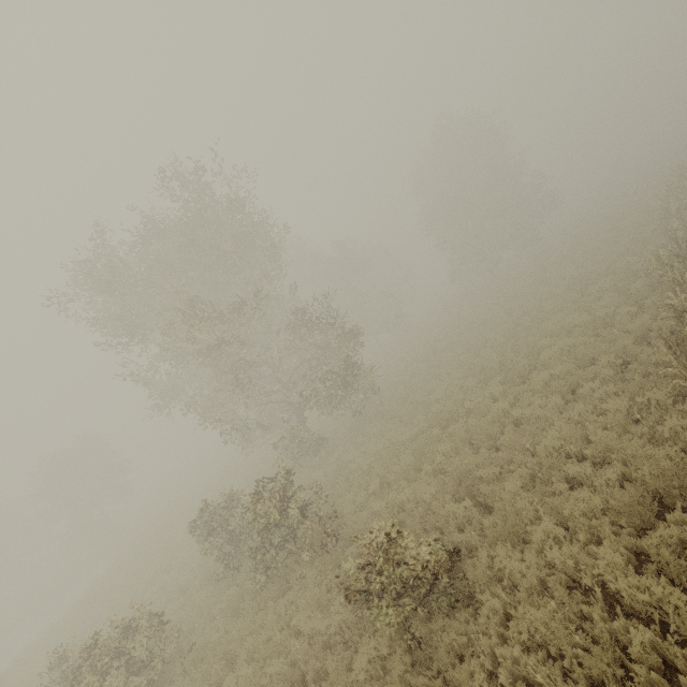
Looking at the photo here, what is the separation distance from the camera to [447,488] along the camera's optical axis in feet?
30.4

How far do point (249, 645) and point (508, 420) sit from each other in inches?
370

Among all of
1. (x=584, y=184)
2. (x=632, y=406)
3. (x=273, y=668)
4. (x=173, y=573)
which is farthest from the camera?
(x=584, y=184)

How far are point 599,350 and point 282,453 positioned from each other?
1511 centimetres

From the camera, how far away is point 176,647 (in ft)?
34.2

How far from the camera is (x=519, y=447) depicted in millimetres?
9438

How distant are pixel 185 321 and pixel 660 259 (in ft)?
61.1

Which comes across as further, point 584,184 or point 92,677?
point 584,184

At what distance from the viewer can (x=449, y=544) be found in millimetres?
7816

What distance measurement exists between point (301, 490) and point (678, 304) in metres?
11.7

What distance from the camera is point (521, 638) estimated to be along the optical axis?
5.32 m

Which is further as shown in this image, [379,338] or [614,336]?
[379,338]

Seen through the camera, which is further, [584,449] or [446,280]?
[446,280]

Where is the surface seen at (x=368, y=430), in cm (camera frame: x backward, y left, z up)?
(-1706, -125, -435)

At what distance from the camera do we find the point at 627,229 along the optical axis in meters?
22.1

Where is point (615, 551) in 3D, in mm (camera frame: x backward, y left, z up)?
(-5609, -4444, -3392)

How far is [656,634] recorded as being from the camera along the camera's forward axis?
449 centimetres

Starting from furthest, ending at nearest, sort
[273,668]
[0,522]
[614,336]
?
[0,522], [614,336], [273,668]

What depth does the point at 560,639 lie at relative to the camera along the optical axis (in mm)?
5148
